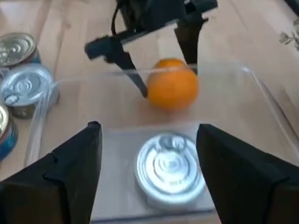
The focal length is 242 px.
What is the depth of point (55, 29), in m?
0.500
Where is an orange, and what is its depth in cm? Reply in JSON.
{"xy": [172, 84], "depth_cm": 32.8}
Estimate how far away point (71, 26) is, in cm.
50.5
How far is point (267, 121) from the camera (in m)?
0.338
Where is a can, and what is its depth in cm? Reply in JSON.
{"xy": [169, 168], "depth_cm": 26.5}
